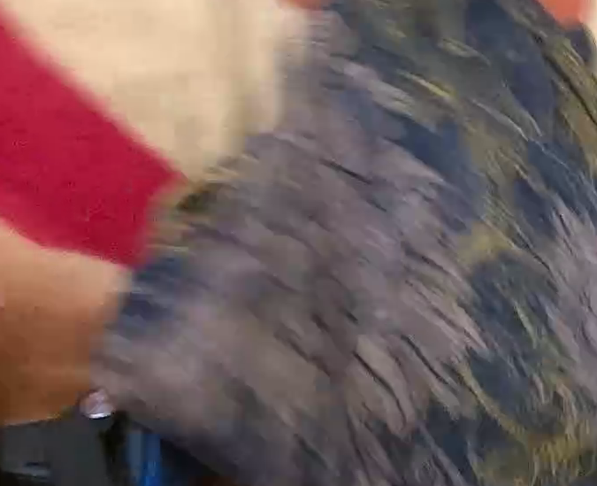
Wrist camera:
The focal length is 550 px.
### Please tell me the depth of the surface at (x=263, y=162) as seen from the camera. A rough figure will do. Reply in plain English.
The camera is separated from the surface at (x=263, y=162) by 0.13 m.

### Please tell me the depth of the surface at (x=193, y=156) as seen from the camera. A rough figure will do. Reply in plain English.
The camera is separated from the surface at (x=193, y=156) by 0.12 m.

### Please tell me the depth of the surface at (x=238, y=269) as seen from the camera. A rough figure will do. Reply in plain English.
The camera is separated from the surface at (x=238, y=269) by 0.11 m.

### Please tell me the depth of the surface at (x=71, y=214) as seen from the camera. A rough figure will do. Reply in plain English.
The camera is separated from the surface at (x=71, y=214) by 0.10 m.

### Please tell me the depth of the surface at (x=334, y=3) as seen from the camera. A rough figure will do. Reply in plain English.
The camera is separated from the surface at (x=334, y=3) by 0.17 m.

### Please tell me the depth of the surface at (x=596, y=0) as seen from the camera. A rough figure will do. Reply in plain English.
The camera is separated from the surface at (x=596, y=0) by 0.32 m.

